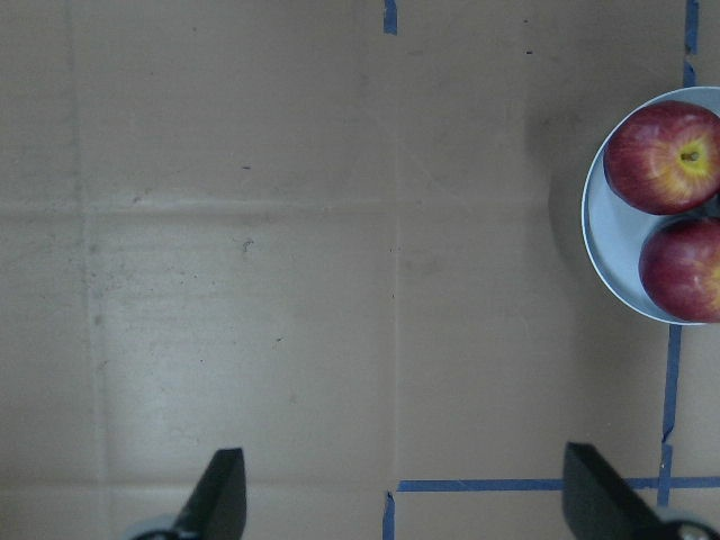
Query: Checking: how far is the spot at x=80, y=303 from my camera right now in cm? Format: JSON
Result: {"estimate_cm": 42.7}
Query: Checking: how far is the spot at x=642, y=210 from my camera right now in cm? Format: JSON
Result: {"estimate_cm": 38.1}
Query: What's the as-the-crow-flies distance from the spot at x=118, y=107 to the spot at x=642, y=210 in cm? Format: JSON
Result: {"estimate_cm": 40.6}
